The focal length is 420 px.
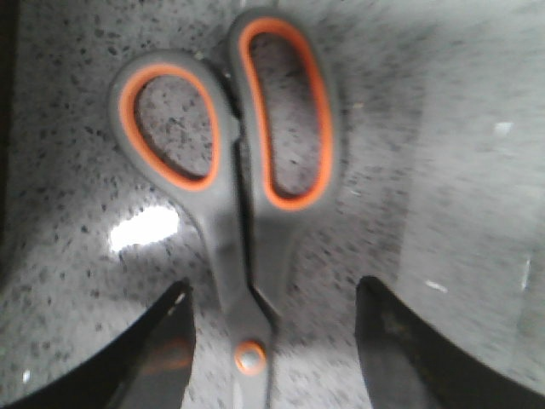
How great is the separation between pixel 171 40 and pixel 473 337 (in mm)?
162

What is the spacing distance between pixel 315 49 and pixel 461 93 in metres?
0.060

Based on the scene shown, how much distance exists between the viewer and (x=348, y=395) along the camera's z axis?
6.53 inches

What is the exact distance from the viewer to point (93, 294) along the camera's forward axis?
155mm

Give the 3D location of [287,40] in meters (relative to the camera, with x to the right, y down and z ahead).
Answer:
(0.004, -0.055, 0.148)

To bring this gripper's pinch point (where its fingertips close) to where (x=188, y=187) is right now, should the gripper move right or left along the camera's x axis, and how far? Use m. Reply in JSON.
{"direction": "left", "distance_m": 0.031}

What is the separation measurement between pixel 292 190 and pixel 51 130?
3.49 inches

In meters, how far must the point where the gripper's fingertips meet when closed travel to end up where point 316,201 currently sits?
0.045

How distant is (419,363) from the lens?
0.242 ft

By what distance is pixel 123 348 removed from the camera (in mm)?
80

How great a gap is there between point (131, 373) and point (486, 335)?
5.81 inches

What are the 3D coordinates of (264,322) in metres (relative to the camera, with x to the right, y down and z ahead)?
(-0.004, 0.046, 0.153)

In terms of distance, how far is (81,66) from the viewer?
0.148 meters

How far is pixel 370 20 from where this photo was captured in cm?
15.6

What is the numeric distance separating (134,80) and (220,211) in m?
0.053

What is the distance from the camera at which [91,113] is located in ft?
0.492

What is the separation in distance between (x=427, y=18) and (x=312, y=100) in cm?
5.4

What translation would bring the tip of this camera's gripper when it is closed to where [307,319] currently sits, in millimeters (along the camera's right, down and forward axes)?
(12, 17, 45)

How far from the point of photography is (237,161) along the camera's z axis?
146 mm

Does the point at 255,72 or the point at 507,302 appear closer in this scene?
the point at 255,72

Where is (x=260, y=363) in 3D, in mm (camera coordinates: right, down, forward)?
(-6, 61, 153)

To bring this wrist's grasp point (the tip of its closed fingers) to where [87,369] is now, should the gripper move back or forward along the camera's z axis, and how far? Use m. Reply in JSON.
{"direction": "back", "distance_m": 0.044}

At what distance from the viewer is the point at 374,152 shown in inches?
6.28
